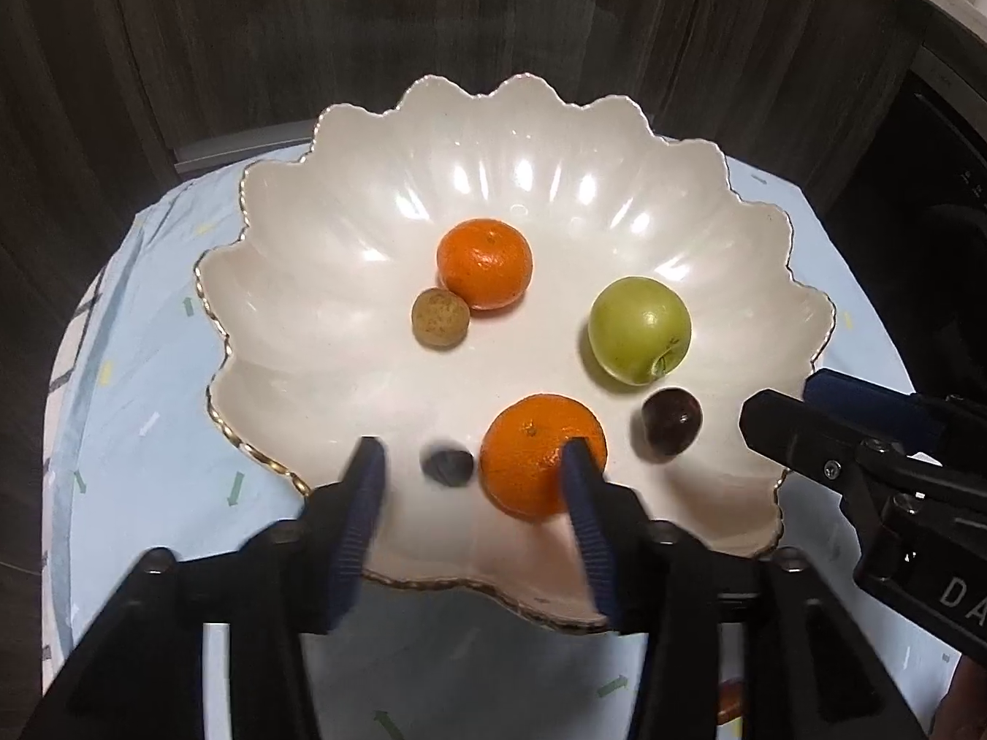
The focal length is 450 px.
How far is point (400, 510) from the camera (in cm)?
15.4
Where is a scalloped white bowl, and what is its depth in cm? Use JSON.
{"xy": [347, 247], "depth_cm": 22.7}
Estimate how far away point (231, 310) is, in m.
0.155
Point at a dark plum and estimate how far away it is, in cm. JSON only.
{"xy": [670, 424], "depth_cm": 16.2}
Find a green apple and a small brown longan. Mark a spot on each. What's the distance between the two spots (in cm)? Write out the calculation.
Green apple: pixel (639, 329), depth ≈ 17.7 cm
Small brown longan: pixel (440, 320), depth ≈ 19.8 cm
Gap in the image plane ≈ 8.3 cm
Depth gap = 19.8 − 17.7 = 2.1 cm
Distance = √(gap in the image plane² + depth gap²) = √(8.3² + 2.1²) = 8.6 cm
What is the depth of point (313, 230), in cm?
21.2
